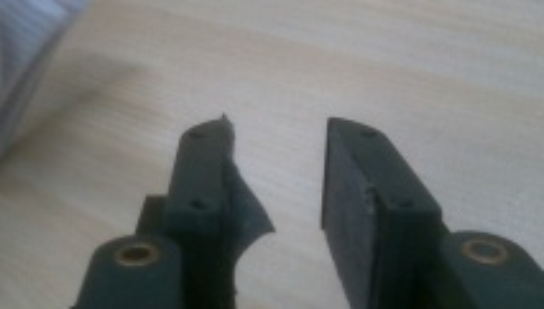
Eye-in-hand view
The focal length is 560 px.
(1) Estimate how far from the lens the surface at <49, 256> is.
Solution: Roughly 184 mm
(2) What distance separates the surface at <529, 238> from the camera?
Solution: Roughly 146 mm
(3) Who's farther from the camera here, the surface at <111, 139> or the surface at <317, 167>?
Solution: The surface at <111, 139>
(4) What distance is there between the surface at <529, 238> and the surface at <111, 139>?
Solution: Roughly 134 mm
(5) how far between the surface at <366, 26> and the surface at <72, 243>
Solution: Roughly 121 mm
